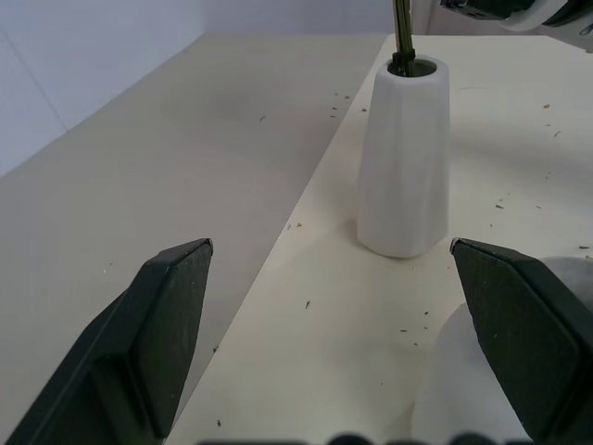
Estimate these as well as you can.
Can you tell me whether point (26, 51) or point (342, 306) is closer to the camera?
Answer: point (342, 306)
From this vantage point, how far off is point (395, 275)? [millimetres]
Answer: 291
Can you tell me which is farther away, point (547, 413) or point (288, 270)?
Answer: point (288, 270)
